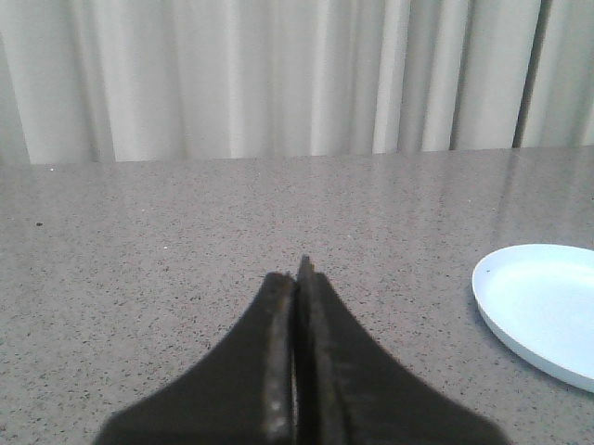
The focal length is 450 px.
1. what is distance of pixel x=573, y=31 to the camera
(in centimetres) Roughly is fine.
74 centimetres.
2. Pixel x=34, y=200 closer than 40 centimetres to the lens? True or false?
False
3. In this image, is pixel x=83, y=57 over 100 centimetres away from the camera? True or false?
False
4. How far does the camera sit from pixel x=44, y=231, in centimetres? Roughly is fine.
I'd say 52 centimetres.
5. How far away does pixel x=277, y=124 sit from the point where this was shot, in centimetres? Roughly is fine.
Roughly 76 centimetres from the viewpoint.
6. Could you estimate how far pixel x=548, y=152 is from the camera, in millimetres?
Estimated at 775 millimetres.
